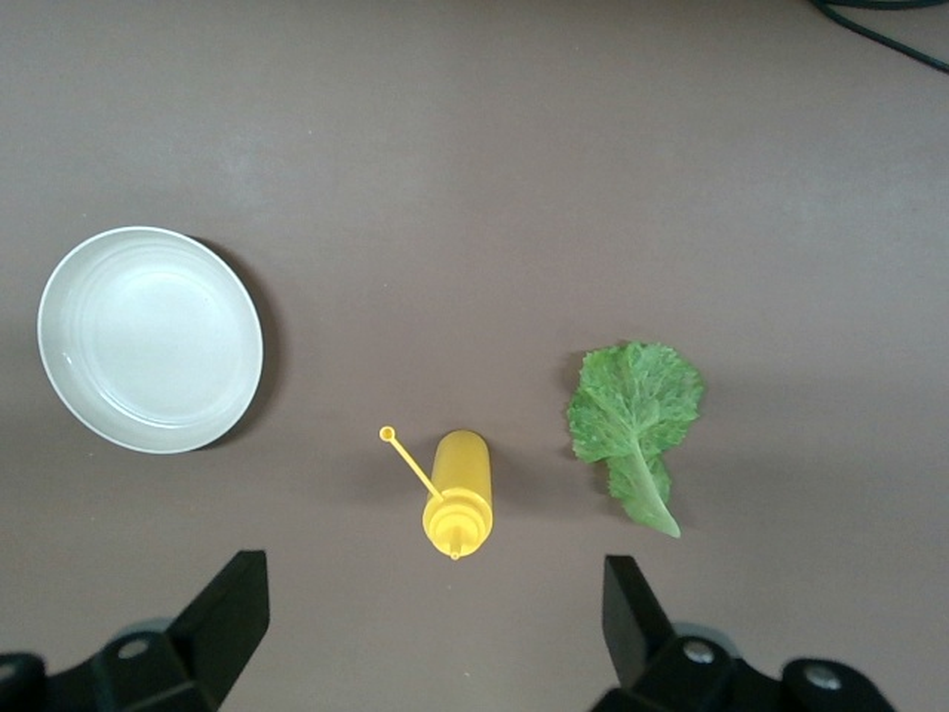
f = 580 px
From where the picture was taken, the yellow bottle at <455, 518> is about 378 millimeters away.
